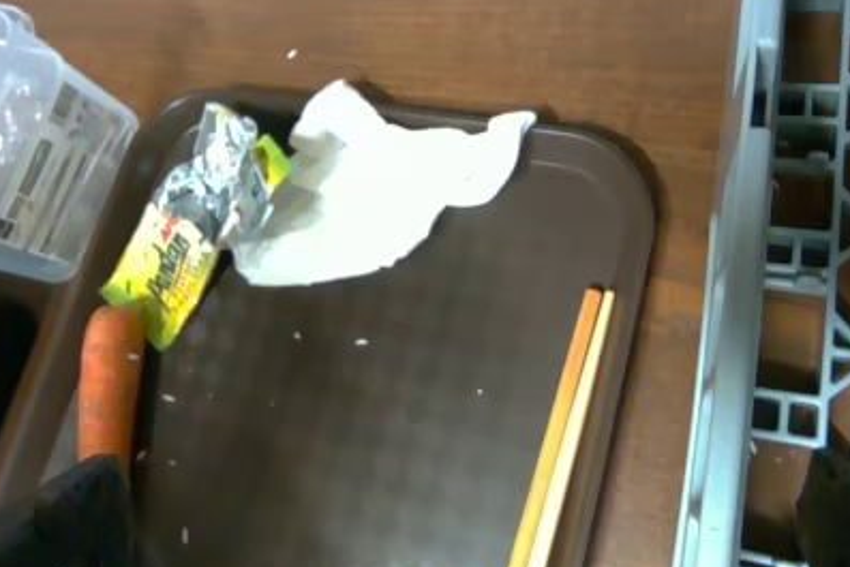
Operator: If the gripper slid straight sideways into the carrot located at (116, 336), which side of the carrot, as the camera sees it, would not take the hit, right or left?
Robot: left
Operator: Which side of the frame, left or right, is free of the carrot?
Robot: right
